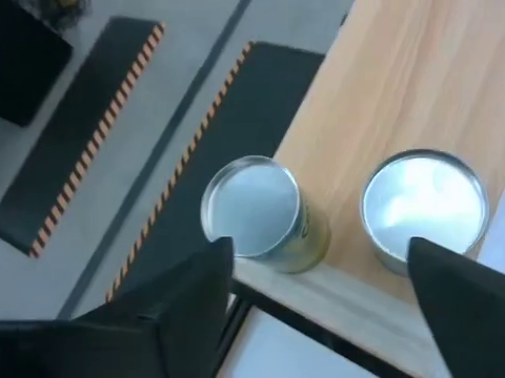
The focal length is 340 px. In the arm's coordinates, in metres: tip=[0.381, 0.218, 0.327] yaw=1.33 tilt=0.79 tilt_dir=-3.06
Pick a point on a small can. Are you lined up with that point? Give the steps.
Small can: at (257, 210)
Where the gripper would land if lowered vertically: (375, 299)
Offset right in the image ≈ -0.058 m
Offset up in the image ≈ 0.047 m
Image right, in the arm's axes = (cos(yaw), sin(yaw)) = (cos(1.33), sin(1.33)) = (0.238, 0.971)
Image up, in the arm's axes = (-sin(yaw), cos(yaw)) = (-0.971, 0.238)
Move = offset right * image right + offset up * image up = -0.058 * (0.238, 0.971) + 0.047 * (-0.971, 0.238) = (-0.059, -0.045) m
New position = tip + move = (0.381, 0.218) + (-0.059, -0.045) = (0.322, 0.173) m
Length of the move = sqrt((-0.059)^2 + (-0.045)^2) = 0.074 m
Lined up (within 0.02 m)? 0.074 >= 0.02, so no
